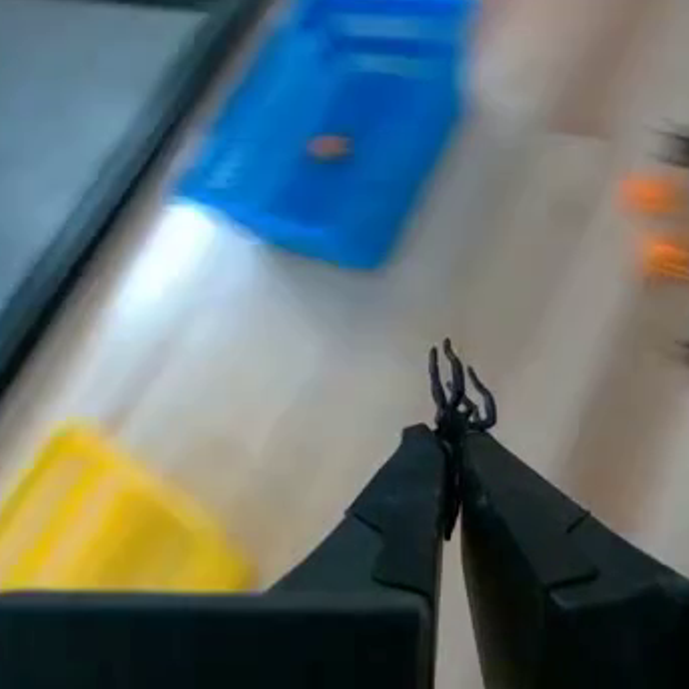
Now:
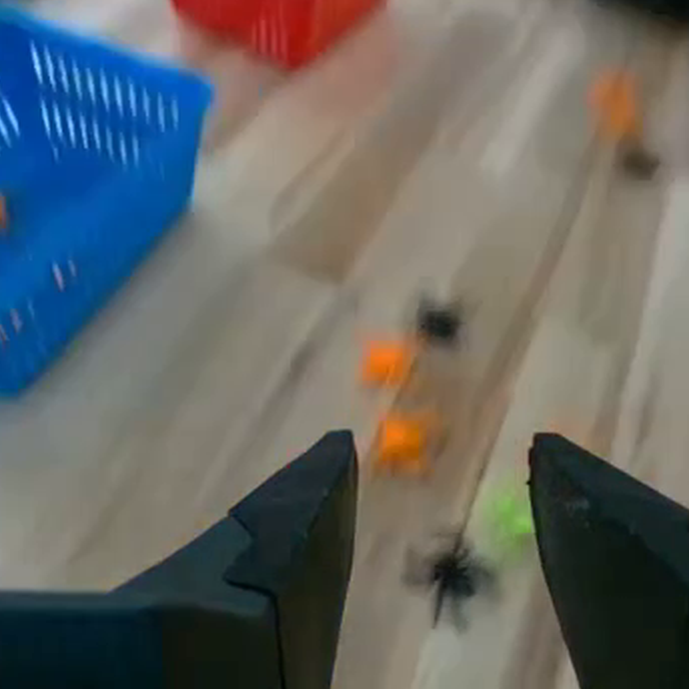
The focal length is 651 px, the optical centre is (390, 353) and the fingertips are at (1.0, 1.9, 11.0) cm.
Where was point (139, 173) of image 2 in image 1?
[430, 84]
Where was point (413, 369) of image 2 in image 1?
[676, 193]
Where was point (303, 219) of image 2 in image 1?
[563, 87]
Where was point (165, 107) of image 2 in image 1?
[444, 26]
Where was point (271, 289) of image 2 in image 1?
[542, 154]
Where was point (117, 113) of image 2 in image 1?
[408, 42]
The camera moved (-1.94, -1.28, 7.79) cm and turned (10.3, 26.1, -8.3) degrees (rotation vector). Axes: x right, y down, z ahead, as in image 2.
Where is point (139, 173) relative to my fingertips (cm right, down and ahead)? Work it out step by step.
Match in image 1: (430, 84)
Lens distortion: small, but there's too little parallax to triangulate reliably
Depth ≈ 24.0 cm
Right of the camera = (x − centre x) × depth ÷ focal length = (139 − 390) × 24.0 ÷ 651 = -9.3 cm
Down from the camera = (y − centre y) × depth ÷ focal length = (173 − 353) × 24.0 ÷ 651 = -6.6 cm
From the fingertips = (right, down, depth) − fingertips = (-9.3, -6.6, 24.0) − (1.0, 1.9, 11.0) = (-10.3, -8.5, 13.0) cm
Between the fingers? no
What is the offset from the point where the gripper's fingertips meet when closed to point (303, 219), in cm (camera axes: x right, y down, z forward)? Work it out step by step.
Match in image 1: (563, 87)
Lens distortion: small, but there's too little parallax to triangulate reliably
Depth ≈ 31.1 cm
Right of the camera = (x − centre x) × depth ÷ focal length = (303 − 390) × 31.1 ÷ 651 = -4.2 cm
Down from the camera = (y − centre y) × depth ÷ focal length = (219 − 353) × 31.1 ÷ 651 = -6.4 cm
From the fingertips = (right, down, depth) − fingertips = (-4.2, -6.4, 31.1) − (1.0, 1.9, 11.0) = (-5.2, -8.3, 20.1) cm
Between the fingers? no
